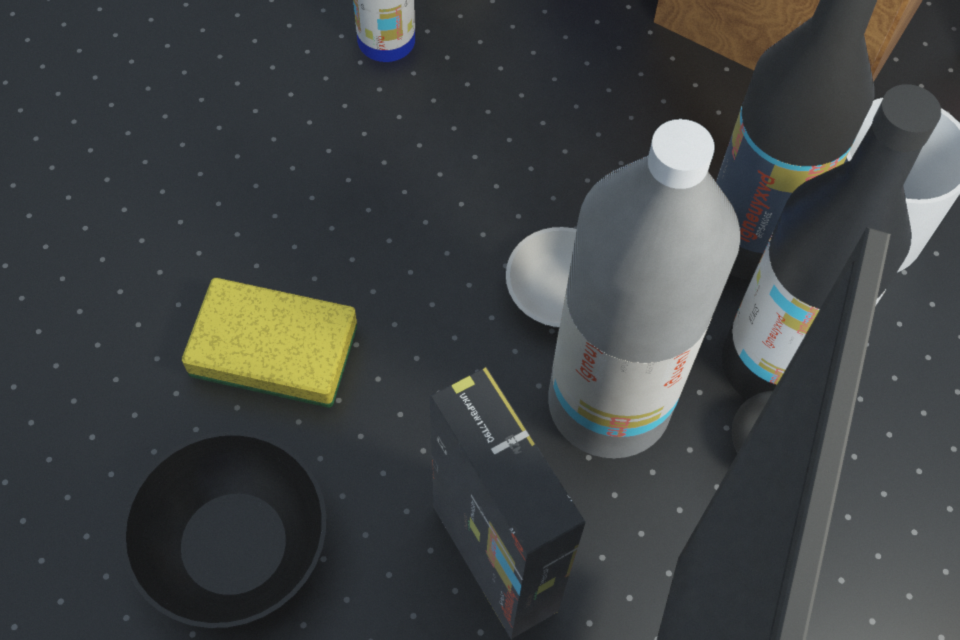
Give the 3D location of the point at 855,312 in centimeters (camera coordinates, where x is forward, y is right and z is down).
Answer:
(39.4, 11.9, -0.2)

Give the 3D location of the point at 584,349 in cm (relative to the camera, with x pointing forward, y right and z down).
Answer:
(73.9, 6.2, 1.8)

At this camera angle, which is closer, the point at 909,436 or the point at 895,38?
the point at 909,436

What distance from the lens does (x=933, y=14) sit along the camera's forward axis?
1.048 meters

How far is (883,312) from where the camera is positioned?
0.916m

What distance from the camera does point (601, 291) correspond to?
671mm

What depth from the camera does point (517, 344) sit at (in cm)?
89.8

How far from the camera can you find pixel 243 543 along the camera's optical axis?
822 millimetres

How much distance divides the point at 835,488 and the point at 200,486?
1.811 feet

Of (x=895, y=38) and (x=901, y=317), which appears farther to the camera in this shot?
(x=895, y=38)

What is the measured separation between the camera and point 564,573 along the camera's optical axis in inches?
28.32

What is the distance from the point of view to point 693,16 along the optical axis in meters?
1.006

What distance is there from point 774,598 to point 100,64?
80.6cm

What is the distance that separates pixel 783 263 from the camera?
0.739 metres

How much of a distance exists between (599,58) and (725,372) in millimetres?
295

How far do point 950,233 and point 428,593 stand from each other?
0.484 m

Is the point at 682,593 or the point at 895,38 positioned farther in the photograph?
the point at 895,38
